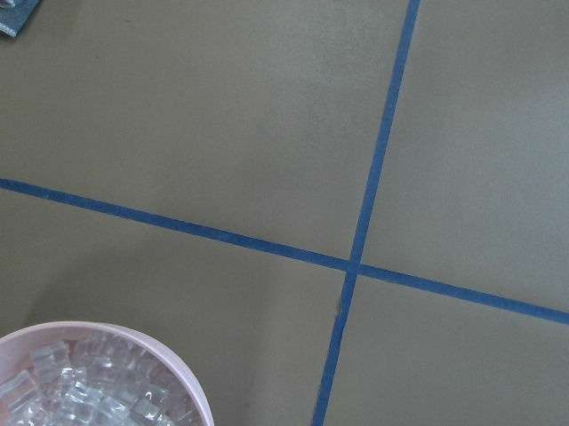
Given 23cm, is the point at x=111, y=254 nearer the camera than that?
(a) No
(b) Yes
(a)
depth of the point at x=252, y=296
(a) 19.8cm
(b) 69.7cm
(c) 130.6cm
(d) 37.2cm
(d)
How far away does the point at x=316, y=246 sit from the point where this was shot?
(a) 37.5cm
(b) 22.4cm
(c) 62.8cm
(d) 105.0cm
(a)
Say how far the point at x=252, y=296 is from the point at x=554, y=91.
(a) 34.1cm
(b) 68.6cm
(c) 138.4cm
(a)
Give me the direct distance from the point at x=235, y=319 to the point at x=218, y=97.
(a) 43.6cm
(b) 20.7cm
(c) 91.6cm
(b)
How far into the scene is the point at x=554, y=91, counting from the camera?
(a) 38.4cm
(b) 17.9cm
(a)
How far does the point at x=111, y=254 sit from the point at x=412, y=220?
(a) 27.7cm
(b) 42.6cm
(a)
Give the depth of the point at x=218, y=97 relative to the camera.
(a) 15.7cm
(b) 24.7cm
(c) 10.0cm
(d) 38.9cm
(d)
